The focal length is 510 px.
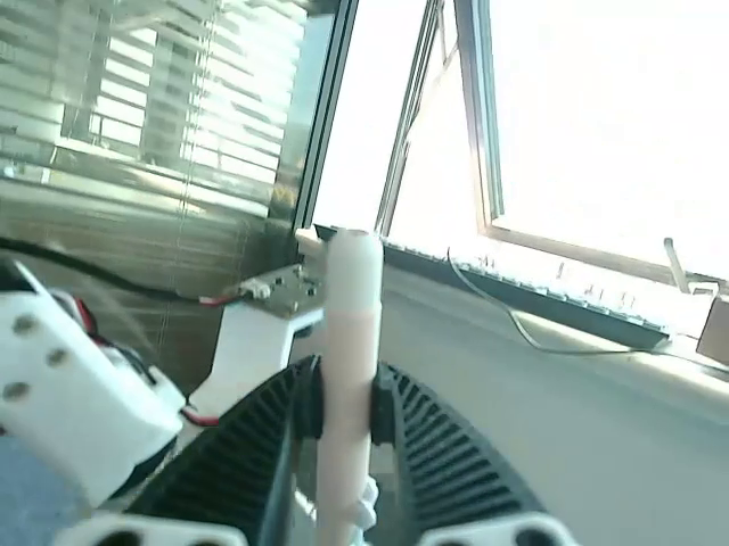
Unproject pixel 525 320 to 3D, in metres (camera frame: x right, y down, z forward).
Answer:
(0.142, 0.045, 0.493)

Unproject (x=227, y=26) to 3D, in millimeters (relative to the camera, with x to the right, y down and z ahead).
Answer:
(-197, -325, 678)

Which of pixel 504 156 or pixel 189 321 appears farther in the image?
pixel 504 156

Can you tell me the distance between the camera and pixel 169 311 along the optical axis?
0.73 meters

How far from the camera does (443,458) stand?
92mm

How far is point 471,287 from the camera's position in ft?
1.78

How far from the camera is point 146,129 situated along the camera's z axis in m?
0.65

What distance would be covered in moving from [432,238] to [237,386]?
0.86 m

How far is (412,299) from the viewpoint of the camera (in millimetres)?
656

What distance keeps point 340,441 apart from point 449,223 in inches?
37.46

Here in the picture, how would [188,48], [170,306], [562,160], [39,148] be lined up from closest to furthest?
[39,148] < [188,48] < [170,306] < [562,160]

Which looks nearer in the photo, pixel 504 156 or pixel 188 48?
pixel 188 48

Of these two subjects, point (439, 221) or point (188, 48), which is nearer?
point (188, 48)

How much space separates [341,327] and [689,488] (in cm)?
44.8

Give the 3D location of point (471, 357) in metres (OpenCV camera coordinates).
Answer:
(0.107, 0.097, 0.589)

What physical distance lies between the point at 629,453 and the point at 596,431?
32mm

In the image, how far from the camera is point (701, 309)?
0.80m

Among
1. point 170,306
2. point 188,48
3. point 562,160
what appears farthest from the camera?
point 562,160

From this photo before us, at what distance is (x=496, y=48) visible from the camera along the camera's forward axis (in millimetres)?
945

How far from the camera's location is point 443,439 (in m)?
0.10

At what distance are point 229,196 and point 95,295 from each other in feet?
0.72

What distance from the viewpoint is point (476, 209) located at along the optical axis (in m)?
1.07

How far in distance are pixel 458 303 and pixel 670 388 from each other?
0.21 m
